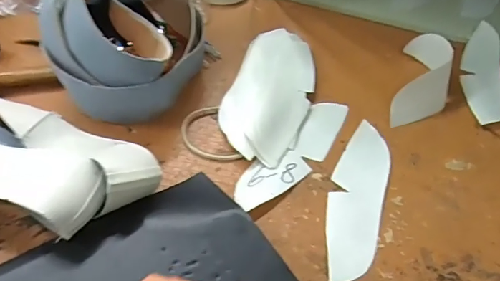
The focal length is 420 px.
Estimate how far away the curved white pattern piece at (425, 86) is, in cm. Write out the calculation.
Edge pixels: (431, 33), (410, 123)
True size: about 11.8 cm
Size in the image = sqrt((431 - 410)^2 + (123 - 33)^2) = 92 px
Depth = focal length * true size / size in the image = 420 * 11.8 / 92 = 53.9 cm
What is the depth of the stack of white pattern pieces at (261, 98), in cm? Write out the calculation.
Edge pixels: (298, 35), (240, 153)
True size: about 16.4 cm
Size in the image = sqrt((298 - 240)^2 + (153 - 35)^2) = 131 px
Depth = focal length * true size / size in the image = 420 * 16.4 / 131 = 52.6 cm
